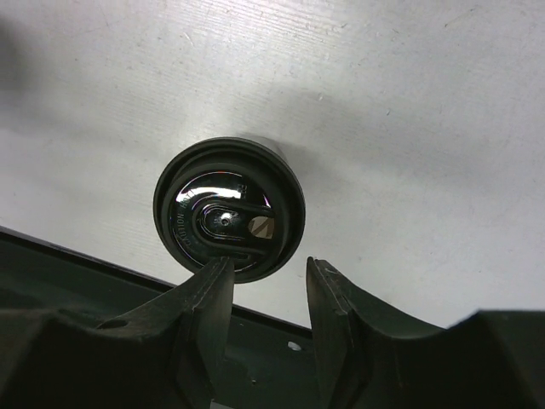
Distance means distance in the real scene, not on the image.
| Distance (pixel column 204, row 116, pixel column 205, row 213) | 120 mm |
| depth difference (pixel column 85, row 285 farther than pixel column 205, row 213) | 171 mm |
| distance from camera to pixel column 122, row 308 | 362 mm |
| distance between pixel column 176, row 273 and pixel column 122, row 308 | 83 mm |
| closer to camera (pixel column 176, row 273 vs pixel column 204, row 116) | pixel column 204, row 116 |
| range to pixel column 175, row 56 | 260 mm |
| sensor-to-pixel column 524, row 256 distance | 291 mm |
